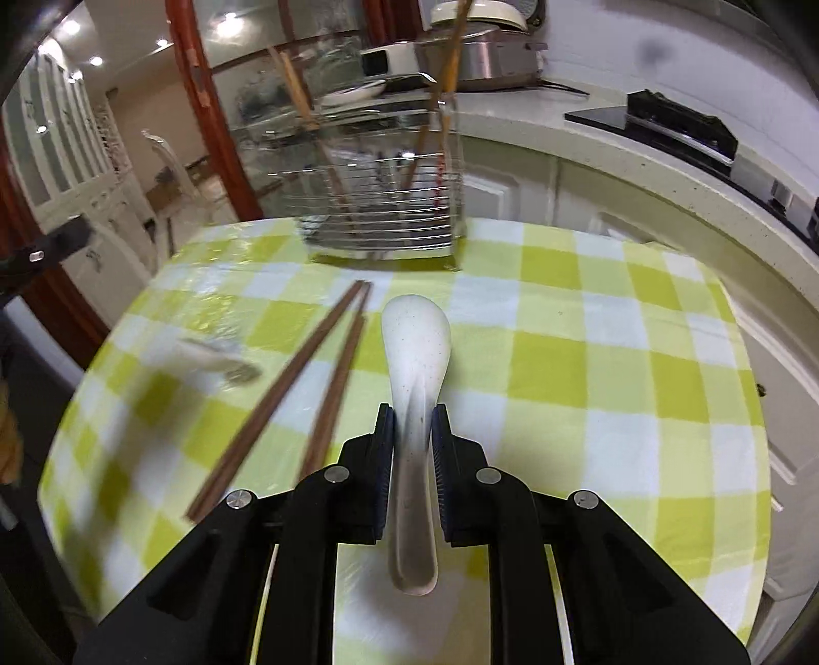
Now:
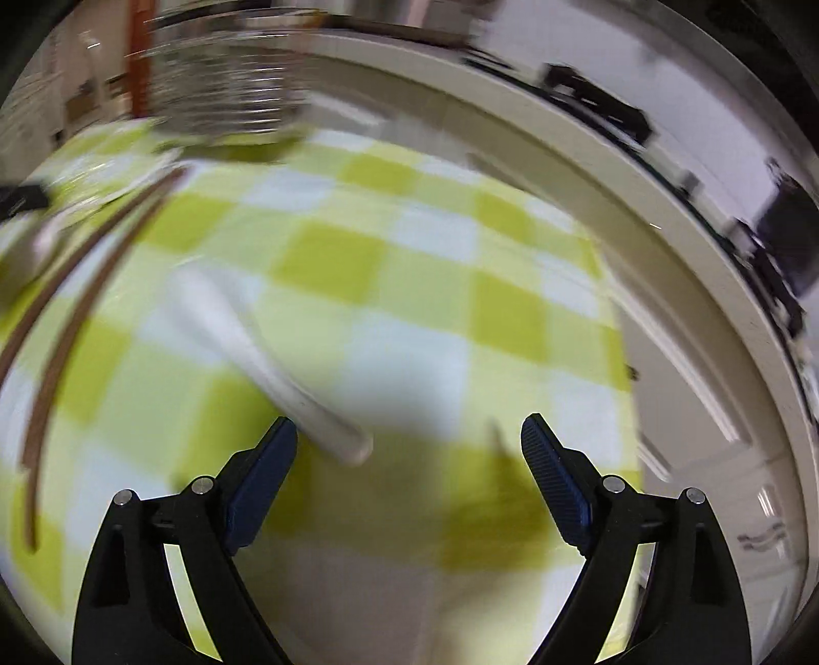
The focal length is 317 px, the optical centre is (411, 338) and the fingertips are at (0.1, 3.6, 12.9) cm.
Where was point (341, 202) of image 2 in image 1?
[534, 307]
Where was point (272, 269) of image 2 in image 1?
[509, 387]
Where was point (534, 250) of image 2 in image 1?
[684, 314]
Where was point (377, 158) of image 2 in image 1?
[538, 247]
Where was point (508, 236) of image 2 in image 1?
[662, 307]
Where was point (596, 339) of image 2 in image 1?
[737, 385]
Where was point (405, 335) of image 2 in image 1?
[618, 424]
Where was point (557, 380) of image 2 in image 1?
[716, 431]
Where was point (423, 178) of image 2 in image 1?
[583, 262]
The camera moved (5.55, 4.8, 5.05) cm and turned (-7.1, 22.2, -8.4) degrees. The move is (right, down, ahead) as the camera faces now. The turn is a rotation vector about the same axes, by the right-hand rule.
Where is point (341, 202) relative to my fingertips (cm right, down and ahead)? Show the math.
Same point in image 1: (534, 307)
Lens distortion: too large to triangulate
Depth by eye ≈ 20.4 cm
Right of the camera ≈ -4.9 cm
Down from the camera ≈ -9.5 cm
From the fingertips = (right, down, depth) − fingertips = (-4.9, -9.5, 20.4) − (0.1, 3.6, 12.9) = (-5.0, -13.1, 7.5) cm
Would closing now pinch that exact spot? no
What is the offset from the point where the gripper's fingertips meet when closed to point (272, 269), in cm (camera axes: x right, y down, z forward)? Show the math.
Same point in image 1: (509, 387)
Lens distortion: too large to triangulate
Depth by eye ≈ 15.8 cm
Right of the camera ≈ -7.6 cm
Down from the camera ≈ -3.8 cm
From the fingertips = (right, down, depth) − fingertips = (-7.6, -3.8, 15.8) − (0.1, 3.6, 12.9) = (-7.7, -7.4, 2.9) cm
Would closing now pinch that exact spot? no
